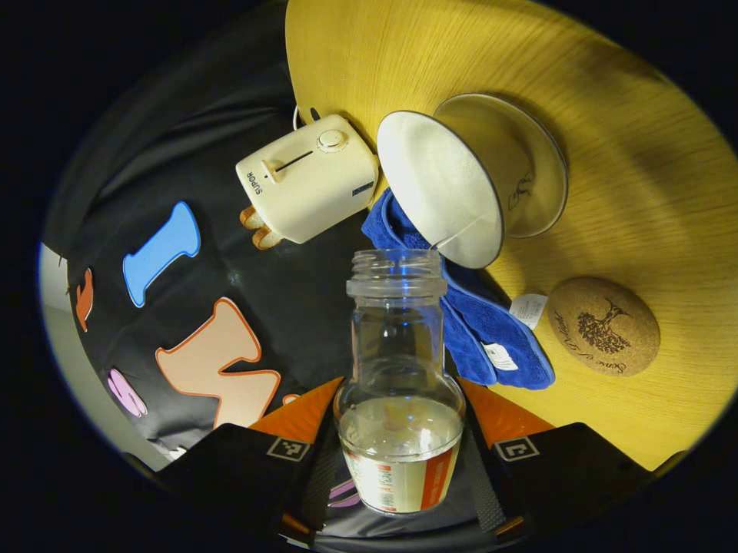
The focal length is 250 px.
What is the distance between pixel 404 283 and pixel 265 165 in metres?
0.264

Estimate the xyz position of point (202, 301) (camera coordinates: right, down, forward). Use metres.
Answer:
(-0.369, 0.059, 0.449)

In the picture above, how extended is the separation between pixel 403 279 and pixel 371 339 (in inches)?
1.14

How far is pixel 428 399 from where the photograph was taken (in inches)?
3.27

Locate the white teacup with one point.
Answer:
(442,188)

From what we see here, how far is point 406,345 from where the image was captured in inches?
3.50

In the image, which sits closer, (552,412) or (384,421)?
(384,421)

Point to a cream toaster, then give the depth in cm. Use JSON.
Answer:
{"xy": [307, 178], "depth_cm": 27.5}

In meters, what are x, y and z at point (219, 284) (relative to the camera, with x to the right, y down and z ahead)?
(-0.325, 0.018, 0.461)

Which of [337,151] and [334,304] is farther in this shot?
[334,304]

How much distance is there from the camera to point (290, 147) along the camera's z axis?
25.6 cm

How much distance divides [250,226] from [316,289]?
0.628 ft

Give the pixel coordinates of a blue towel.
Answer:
(483, 338)

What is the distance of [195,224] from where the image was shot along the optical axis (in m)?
0.440

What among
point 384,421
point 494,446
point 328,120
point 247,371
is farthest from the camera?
point 247,371

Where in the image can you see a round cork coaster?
[603,326]

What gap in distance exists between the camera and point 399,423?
76 millimetres

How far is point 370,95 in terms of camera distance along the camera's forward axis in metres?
0.195

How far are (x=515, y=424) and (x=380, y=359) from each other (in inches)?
2.60

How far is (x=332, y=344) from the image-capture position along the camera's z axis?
46.4 centimetres

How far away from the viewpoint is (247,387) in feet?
1.360

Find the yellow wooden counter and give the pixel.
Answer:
(679, 192)
